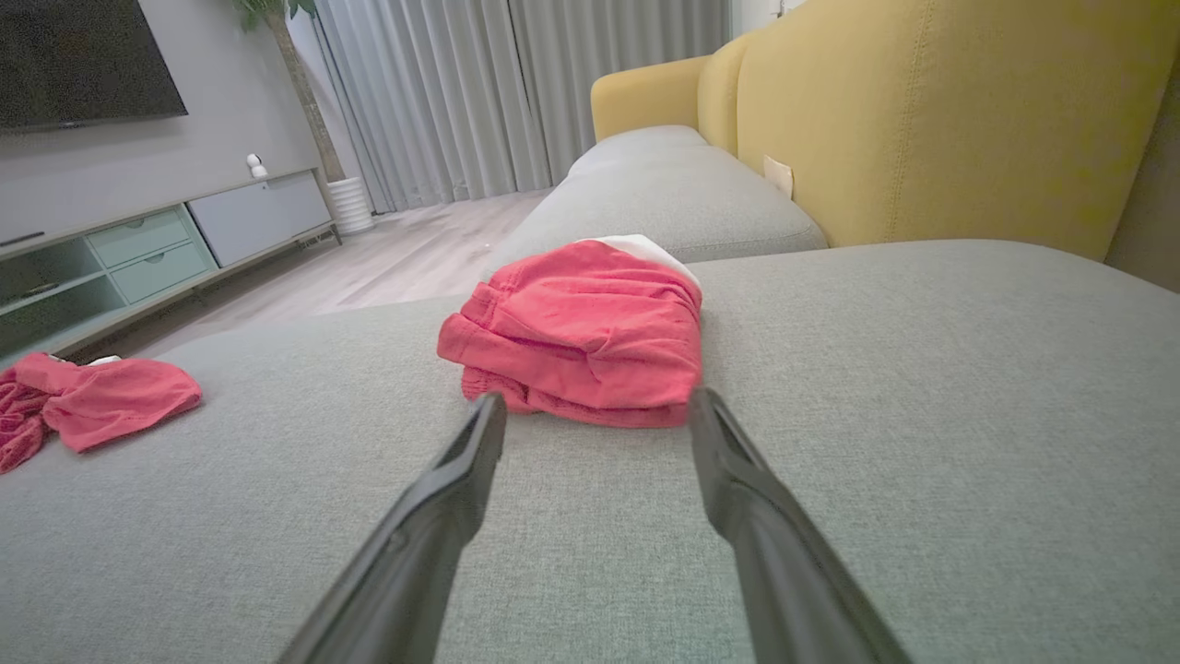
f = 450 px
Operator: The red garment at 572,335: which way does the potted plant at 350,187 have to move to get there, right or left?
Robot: right
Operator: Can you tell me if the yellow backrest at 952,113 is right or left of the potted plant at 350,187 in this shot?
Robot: right
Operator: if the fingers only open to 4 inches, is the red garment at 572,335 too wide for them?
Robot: yep
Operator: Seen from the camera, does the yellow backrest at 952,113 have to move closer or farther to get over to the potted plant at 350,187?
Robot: farther
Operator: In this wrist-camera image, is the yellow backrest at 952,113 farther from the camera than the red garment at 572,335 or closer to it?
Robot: farther
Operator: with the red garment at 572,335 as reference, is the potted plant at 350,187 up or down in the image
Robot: up
